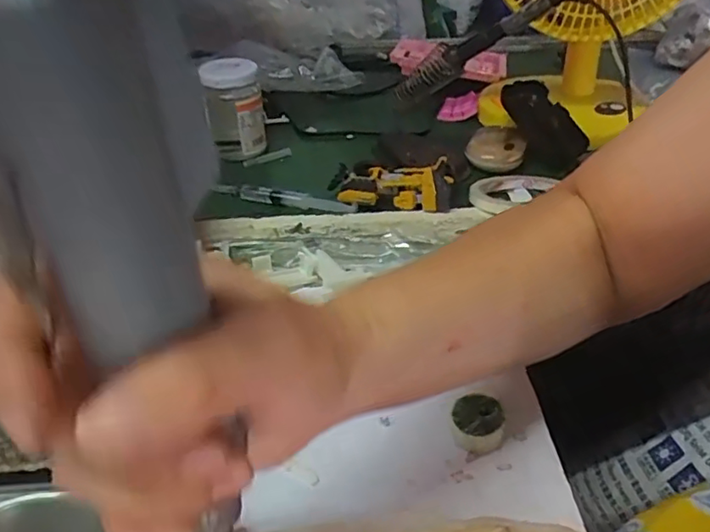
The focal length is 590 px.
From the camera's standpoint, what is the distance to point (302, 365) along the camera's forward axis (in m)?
0.161

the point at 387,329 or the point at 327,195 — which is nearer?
the point at 387,329

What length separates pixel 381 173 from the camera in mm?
565

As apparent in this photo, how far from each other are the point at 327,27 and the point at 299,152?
41.3cm

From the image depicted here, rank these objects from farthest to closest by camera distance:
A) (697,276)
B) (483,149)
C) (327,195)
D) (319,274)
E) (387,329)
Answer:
(483,149) → (327,195) → (319,274) → (697,276) → (387,329)

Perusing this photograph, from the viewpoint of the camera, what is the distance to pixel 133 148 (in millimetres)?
126

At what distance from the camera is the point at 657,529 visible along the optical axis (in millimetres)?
366

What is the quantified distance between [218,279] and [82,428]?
0.058 m

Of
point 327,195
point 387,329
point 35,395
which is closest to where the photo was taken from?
point 35,395

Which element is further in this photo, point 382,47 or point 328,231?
point 382,47

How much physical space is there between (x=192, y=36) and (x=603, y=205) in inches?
30.60

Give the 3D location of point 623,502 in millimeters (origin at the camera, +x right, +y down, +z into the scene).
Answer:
(381, 337, 833)

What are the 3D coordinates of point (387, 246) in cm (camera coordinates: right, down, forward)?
(2.7, -1.6, 48.6)

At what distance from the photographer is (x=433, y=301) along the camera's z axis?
0.244 m

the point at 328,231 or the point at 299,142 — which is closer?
the point at 328,231

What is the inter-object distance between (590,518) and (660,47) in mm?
710

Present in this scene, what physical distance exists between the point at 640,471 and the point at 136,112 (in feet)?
2.937

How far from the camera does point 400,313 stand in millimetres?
233

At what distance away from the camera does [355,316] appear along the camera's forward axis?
0.739ft

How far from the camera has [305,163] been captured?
0.668 meters

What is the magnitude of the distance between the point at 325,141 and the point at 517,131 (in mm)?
218

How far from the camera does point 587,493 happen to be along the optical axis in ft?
2.923

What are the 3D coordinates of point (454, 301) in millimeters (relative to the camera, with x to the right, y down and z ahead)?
(43, 15, 255)
